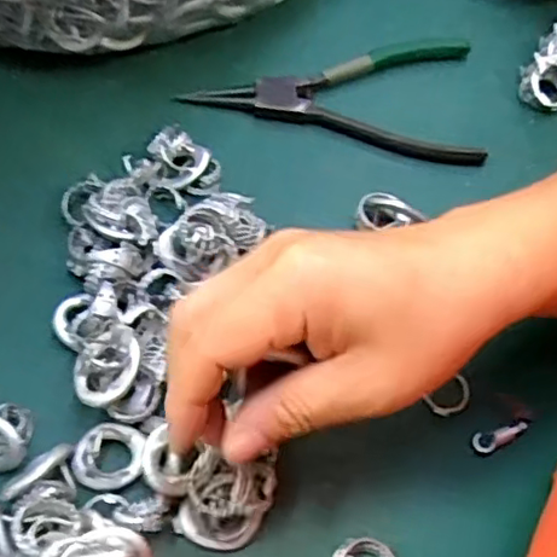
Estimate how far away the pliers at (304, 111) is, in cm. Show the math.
Opposite edges: (177, 97), (487, 156)
True size parallel to the image plane ≈ 18.2 cm
Size in pixels = sqrt((487 - 177)^2 + (156 - 97)^2) = 316 px
Focal length ≈ 700 px
Depth = focal length * true size / size in pixels = 700 * 18.2 / 316 = 40.3 cm
